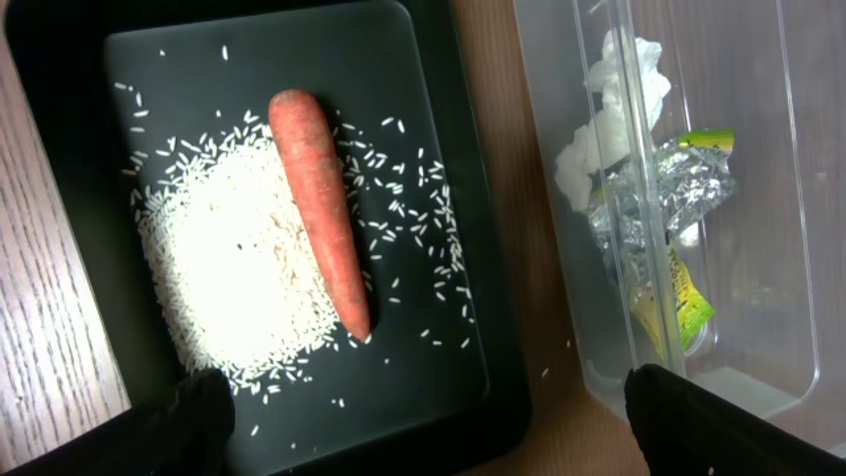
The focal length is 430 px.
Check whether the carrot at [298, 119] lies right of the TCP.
no

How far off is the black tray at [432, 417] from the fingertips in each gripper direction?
0.5 centimeters to the right; 14.4 centimeters down; 12.0 centimeters forward

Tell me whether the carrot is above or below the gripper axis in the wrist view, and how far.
3.1 centimeters up

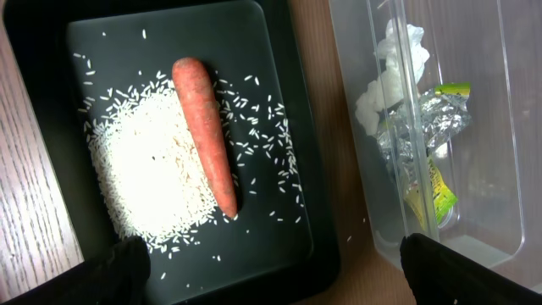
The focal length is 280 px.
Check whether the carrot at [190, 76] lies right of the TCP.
no

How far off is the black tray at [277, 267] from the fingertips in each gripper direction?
0.5 centimeters to the right; 14.5 centimeters down; 12.0 centimeters forward

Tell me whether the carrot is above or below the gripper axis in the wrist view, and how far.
3.1 centimeters up

